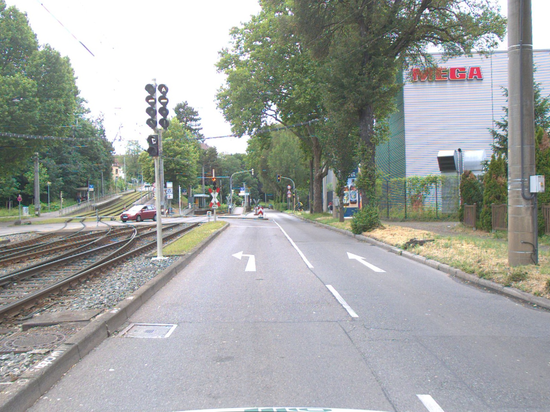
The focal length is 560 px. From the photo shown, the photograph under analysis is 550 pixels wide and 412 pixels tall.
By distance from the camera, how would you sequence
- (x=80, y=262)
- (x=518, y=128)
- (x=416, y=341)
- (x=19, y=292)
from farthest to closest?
(x=80, y=262), (x=518, y=128), (x=19, y=292), (x=416, y=341)

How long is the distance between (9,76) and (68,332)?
52920 millimetres

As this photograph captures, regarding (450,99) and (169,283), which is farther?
(450,99)

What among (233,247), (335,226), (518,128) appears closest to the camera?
(518,128)

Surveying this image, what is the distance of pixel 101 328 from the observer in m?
6.03

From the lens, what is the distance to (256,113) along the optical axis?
45129mm

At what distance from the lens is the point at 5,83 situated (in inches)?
1919

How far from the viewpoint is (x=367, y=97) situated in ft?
80.3

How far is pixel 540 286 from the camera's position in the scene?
9.30 m

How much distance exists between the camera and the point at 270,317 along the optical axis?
7488 mm

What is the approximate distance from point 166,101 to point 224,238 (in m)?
9.73

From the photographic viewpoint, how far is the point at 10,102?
47.7 metres

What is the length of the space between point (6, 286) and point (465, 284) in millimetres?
8982

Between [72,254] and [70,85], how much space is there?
4481cm

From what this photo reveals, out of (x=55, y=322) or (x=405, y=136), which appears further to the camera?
(x=405, y=136)

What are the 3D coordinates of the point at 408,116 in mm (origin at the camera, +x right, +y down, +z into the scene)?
(10788, -6914, 45096)

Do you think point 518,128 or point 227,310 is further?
point 518,128

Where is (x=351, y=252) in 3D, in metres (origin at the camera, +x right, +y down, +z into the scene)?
(2.40, 1.39, 17.45)

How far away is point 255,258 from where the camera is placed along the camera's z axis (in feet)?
50.8

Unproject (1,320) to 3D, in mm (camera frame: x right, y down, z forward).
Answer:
(-3650, 1458, 7303)

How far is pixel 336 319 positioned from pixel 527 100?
670 centimetres

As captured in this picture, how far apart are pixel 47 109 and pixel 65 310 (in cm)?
4869

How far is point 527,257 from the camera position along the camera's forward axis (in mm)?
11276
